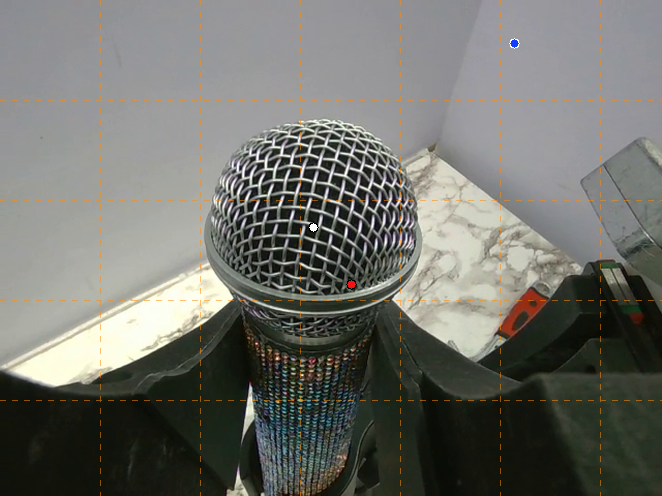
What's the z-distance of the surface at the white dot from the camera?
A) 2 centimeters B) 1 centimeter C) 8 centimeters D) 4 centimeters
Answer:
C
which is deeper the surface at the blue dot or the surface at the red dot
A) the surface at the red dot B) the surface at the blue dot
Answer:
B
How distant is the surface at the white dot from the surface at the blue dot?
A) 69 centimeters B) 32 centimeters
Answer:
A
